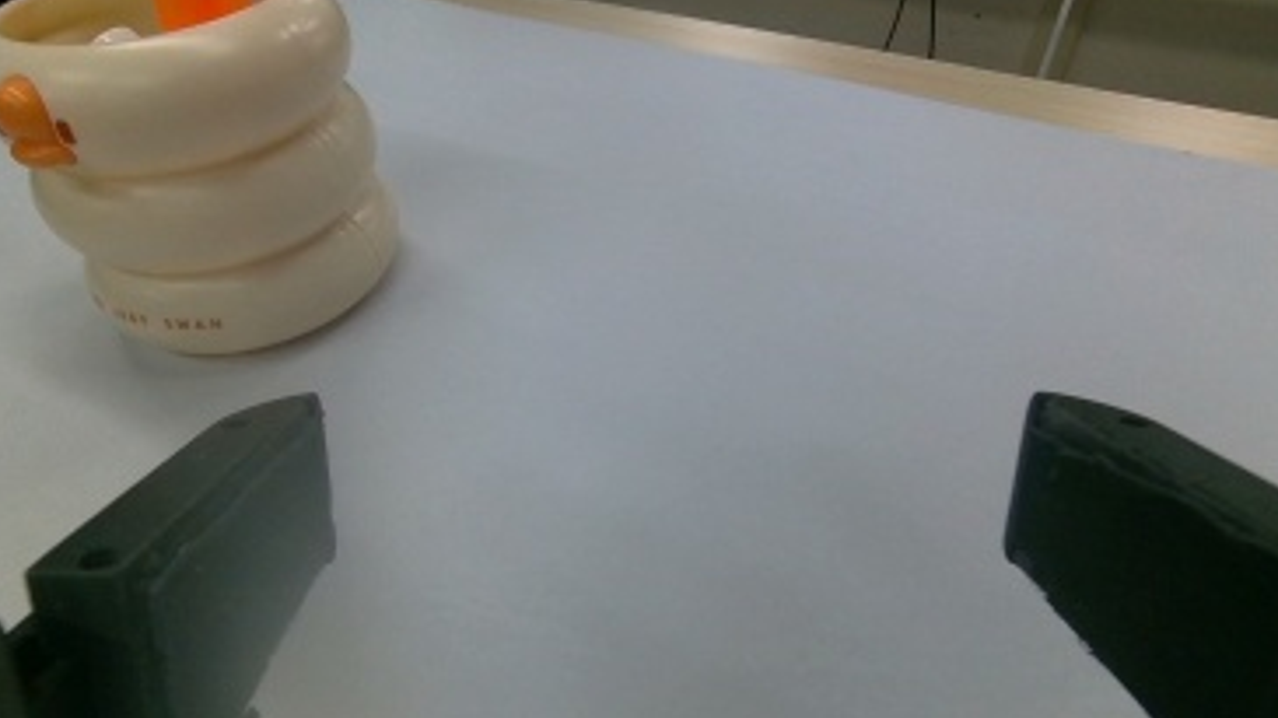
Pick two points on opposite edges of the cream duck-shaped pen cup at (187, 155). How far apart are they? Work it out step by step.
Real size ~ 9.5 cm
Edge pixels: (33, 197), (364, 109)
Size in the image = sqrt((364 - 33)**2 + (197 - 109)**2) = 342 px
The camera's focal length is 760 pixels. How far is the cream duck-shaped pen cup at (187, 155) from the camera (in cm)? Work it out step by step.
Distance from the camera = focal length * real size / size in the image = 760 * 9.5 / 342 = 21.1 cm
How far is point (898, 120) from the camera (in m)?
0.34
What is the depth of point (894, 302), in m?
0.25
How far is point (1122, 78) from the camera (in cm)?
124.8
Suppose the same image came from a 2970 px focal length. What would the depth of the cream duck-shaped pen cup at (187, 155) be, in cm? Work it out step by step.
Distance from the camera = focal length * real size / size in the image = 2970 * 9.5 / 342 = 82.5 cm
